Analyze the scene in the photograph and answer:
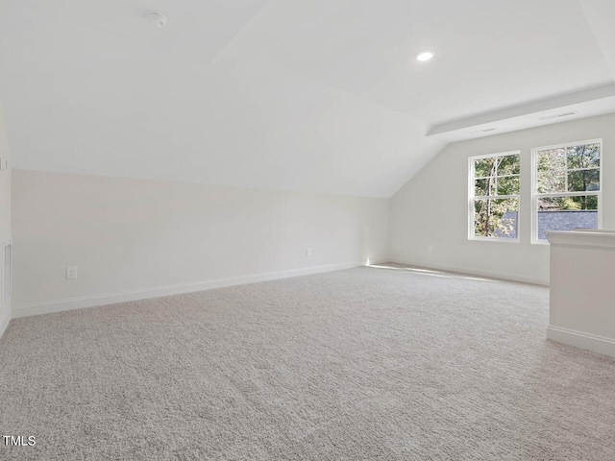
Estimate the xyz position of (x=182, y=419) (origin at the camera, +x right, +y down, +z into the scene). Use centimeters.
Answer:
(-59, 89, 153)

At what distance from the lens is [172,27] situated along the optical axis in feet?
7.61

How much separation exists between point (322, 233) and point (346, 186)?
95 cm

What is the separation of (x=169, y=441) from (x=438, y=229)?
5.67 meters

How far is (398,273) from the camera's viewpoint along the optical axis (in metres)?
5.60

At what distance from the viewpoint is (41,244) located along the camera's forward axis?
3.21 metres

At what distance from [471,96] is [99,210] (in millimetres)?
4501

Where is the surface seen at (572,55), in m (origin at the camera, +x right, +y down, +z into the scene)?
(2.43, -1.61, 2.99)

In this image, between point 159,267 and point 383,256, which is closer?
point 159,267

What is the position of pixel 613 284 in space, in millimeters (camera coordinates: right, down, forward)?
(2127, 377, 2262)

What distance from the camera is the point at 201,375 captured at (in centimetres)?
197

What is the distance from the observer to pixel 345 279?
16.7 ft

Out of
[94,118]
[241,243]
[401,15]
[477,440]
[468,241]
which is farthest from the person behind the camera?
[468,241]

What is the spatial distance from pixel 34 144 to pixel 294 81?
252 centimetres

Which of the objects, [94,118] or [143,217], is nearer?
[94,118]

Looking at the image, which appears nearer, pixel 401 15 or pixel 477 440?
pixel 477 440

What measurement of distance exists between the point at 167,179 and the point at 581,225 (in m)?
5.60

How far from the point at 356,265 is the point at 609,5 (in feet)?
15.6

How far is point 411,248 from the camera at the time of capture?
6.53 metres

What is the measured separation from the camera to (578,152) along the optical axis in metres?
4.55

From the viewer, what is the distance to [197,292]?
13.6ft

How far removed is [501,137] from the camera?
5230 millimetres

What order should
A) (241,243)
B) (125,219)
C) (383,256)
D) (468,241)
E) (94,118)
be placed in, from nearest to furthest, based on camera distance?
1. (94,118)
2. (125,219)
3. (241,243)
4. (468,241)
5. (383,256)
